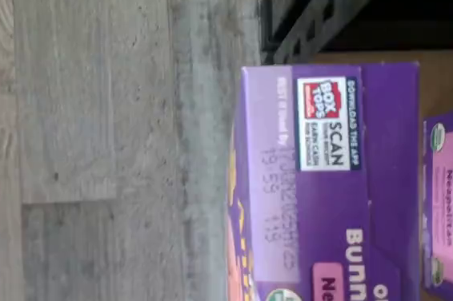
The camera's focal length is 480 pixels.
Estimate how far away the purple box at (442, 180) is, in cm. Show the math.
Physical size ≈ 13.2 cm
Opposite edges: (442, 116), (442, 297)
Size in the image = 297 − 116 = 181 px
Depth = focal length × physical size ÷ size in the image = 480 × 13.2 ÷ 181 = 35.0 cm
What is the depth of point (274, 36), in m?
0.425
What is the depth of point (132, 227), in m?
0.444
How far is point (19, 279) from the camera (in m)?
0.436
